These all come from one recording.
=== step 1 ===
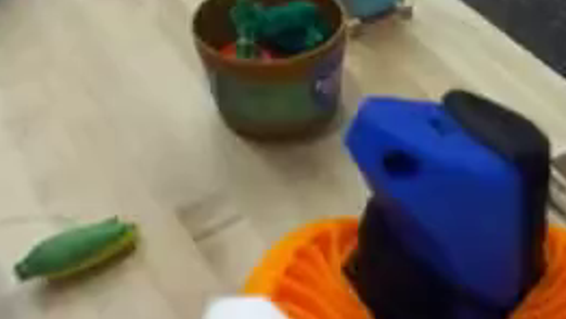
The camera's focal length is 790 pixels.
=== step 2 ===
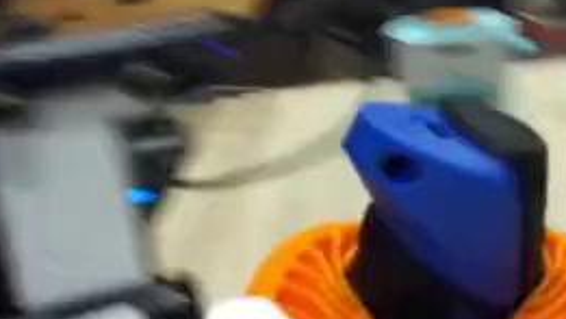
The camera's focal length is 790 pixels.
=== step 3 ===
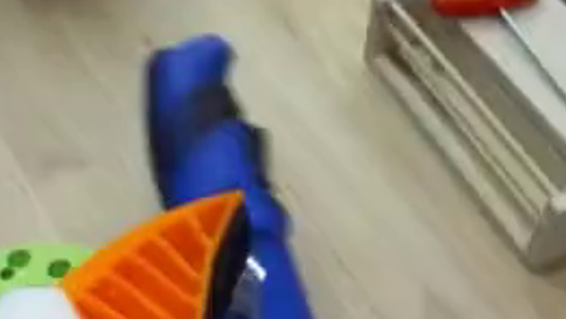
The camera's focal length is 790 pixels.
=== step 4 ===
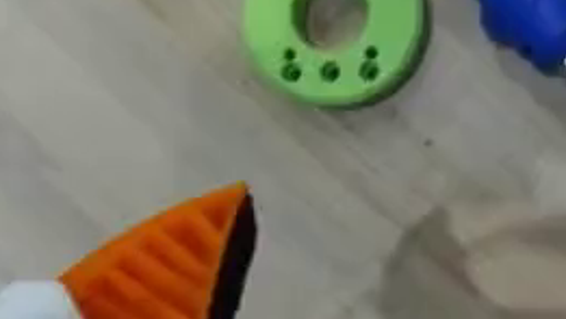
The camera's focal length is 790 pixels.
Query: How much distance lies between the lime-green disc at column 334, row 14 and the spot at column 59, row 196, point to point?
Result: Best guess: 0.173 m.
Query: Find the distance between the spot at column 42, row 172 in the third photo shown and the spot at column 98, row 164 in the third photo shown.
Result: My estimate is 0.028 m.
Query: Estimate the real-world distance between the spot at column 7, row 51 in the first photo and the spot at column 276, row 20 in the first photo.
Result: Just about 0.329 m.
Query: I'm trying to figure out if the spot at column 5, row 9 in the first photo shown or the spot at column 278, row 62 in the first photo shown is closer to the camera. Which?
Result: Going with the spot at column 278, row 62 in the first photo shown.
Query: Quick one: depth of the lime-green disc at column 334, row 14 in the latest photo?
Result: 0.396 m from the camera.
